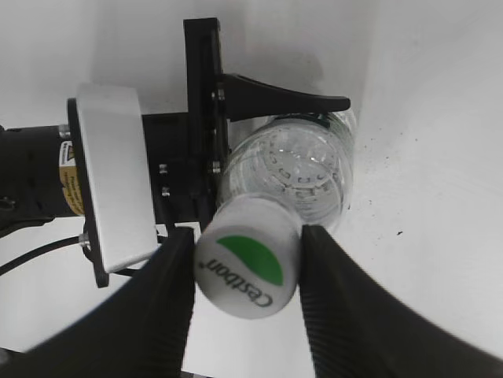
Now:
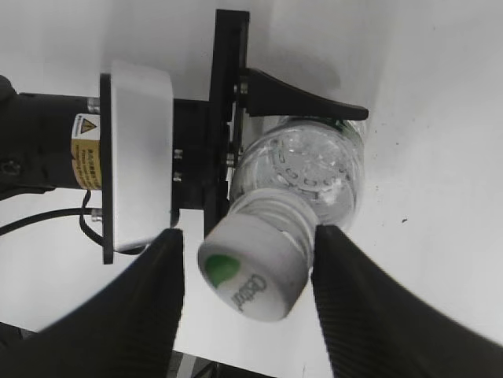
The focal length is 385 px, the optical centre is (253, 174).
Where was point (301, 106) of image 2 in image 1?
[281, 105]
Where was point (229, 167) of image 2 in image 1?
[217, 175]
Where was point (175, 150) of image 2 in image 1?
[160, 165]
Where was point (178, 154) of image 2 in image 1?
[162, 169]
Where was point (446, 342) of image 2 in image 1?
on the gripper
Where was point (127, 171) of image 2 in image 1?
[106, 192]
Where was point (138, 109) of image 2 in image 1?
[108, 129]
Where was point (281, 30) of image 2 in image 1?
[257, 31]
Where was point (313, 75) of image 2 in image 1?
[294, 71]
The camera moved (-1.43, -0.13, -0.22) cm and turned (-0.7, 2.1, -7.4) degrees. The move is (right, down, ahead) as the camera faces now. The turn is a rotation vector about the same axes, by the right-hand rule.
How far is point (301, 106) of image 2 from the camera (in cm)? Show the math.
Same point in image 1: (281, 105)
Lens distortion: small
Corrected for the turn = (281, 105) rotated by (0.7, -2.1, 7.4) degrees = (276, 104)
Disparity in x = 276 − 301 = -25 px
Pixels from centre = 276 − 253 = 23 px
Depth = (focal length × move right − pixels from centre × move ahead) / disparity = (385 × (-1.43) − 23 × (-0.22)) / (-25) = (-550.55 − (-5.06)) / (-25) = -545.49 / (-25) = 21.8 cm
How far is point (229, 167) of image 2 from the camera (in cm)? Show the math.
Same point in image 1: (217, 175)
Lens distortion: small
Corrected for the turn = (217, 175) rotated by (0.7, -2.1, 7.4) degrees = (203, 165)
Disparity in x = 203 − 229 = -26 px
Pixels from centre = 203 − 253 = -50 px
Depth = (focal length × move right − pixels from centre × move ahead) / disparity = (385 × (-1.43) − (-50) × (-0.22)) / (-26) = (-550.55 − 11) / (-26) = -561.55 / (-26) = 21.6 cm
